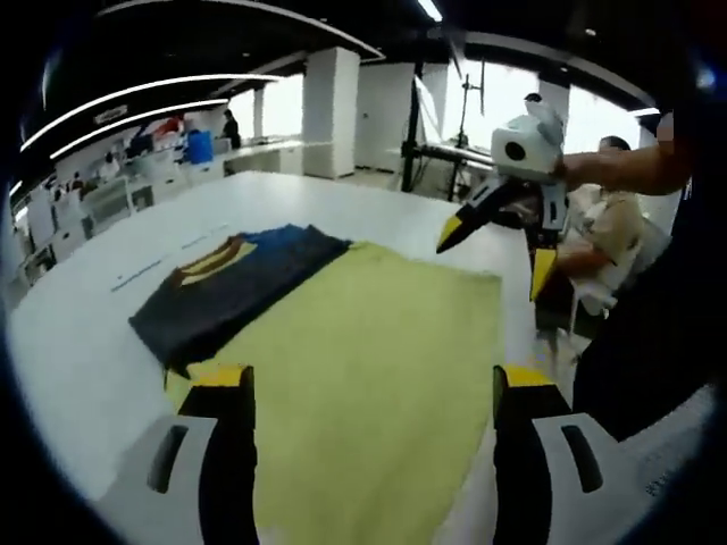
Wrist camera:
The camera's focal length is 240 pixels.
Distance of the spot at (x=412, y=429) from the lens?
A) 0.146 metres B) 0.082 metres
A)

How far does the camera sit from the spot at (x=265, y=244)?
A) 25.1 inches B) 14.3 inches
B)

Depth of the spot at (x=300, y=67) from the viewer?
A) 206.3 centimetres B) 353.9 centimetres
B)

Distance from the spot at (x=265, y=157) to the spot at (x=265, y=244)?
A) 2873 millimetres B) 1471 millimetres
A)

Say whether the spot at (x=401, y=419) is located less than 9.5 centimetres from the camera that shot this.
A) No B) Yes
A)

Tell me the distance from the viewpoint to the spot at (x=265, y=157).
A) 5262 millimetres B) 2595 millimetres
B)

